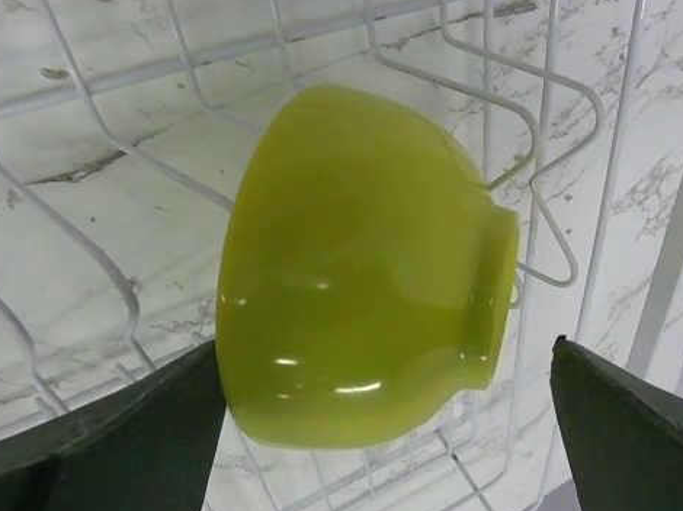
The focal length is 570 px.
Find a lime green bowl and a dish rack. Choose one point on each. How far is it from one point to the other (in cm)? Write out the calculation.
Lime green bowl: at (355, 289), depth ≈ 12.6 cm
Dish rack: at (105, 82), depth ≈ 18.1 cm
Difference in the image plane ≈ 10.7 cm
Depth difference = 18.1 − 12.6 = 5.5 cm
Straight-line distance = √(difference in the image plane² + depth difference²) = √(10.7² + 5.5²) = 12.0 cm
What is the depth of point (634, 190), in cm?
35.9
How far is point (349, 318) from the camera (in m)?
0.126
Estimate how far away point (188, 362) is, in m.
0.126
